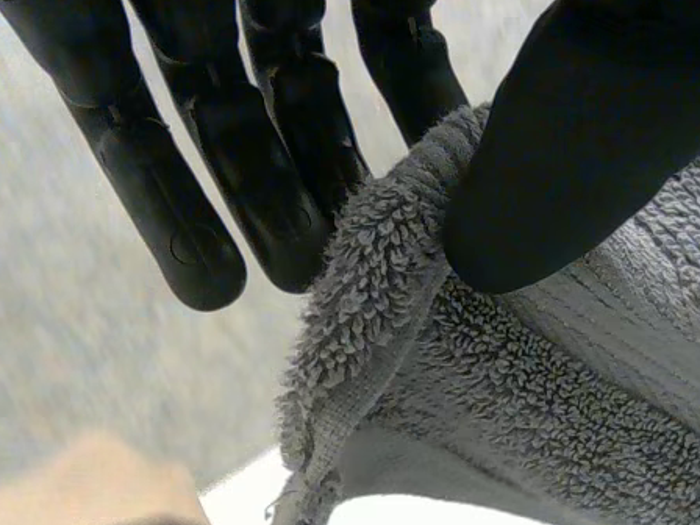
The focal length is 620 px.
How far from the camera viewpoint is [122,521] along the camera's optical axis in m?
0.228

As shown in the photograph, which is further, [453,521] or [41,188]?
[41,188]

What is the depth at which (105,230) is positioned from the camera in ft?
2.028

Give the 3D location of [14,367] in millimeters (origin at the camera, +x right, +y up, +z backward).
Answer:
(-322, -102, -593)

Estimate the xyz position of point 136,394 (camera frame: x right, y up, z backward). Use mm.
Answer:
(-218, -136, -628)

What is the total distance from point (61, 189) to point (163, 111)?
0.414ft

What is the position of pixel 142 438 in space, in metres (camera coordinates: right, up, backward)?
(-0.213, -0.182, -0.629)

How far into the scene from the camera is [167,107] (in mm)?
637

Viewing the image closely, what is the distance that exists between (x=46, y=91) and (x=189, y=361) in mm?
297

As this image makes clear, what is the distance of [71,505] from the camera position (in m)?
0.242

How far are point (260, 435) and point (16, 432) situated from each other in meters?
0.238

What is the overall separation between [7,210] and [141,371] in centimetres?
19.9

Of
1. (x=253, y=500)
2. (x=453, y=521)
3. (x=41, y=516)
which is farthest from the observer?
(x=253, y=500)

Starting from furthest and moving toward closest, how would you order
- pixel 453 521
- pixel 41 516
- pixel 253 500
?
1. pixel 253 500
2. pixel 453 521
3. pixel 41 516

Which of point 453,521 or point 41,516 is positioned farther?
point 453,521

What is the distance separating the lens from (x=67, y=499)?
0.248 m

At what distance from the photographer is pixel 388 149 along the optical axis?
0.710 metres

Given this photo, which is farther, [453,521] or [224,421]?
[224,421]

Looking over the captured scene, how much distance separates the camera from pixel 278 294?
0.672 m

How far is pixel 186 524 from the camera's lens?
0.229 meters

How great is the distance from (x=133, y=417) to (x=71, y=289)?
0.143 meters

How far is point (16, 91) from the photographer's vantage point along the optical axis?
594mm

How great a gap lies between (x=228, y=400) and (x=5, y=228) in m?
0.274
